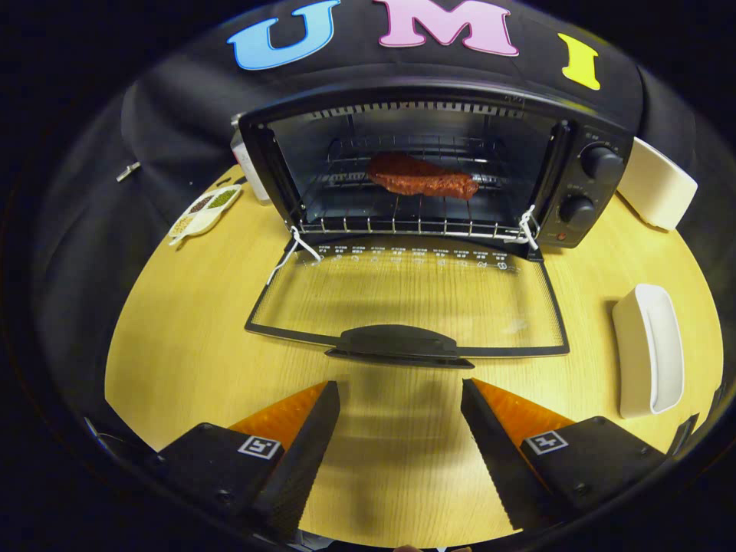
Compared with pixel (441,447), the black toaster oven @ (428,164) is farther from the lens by 85 mm.
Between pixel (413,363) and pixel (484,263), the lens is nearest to pixel (413,363).
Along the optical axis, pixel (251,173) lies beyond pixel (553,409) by 201 mm.
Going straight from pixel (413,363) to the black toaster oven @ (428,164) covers 210 mm.
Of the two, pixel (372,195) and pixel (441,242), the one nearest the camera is pixel (441,242).
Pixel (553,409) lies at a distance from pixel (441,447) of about 95 mm.
